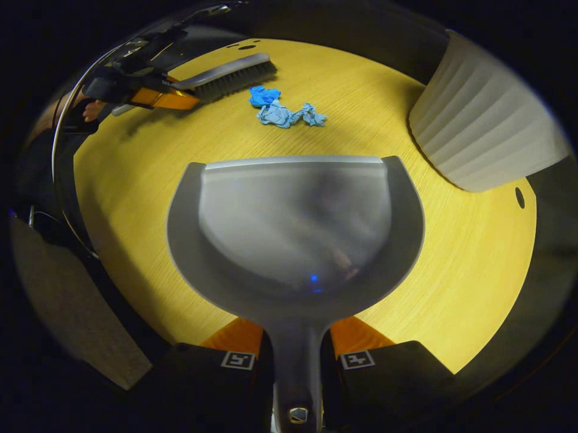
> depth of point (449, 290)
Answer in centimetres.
15.4 cm
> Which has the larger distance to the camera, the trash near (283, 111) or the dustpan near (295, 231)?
The trash
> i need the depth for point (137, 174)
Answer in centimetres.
23.1 cm
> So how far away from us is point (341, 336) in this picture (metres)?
0.086 m
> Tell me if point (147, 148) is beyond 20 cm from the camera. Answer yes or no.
Yes
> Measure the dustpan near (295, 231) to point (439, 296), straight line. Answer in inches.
7.6 in
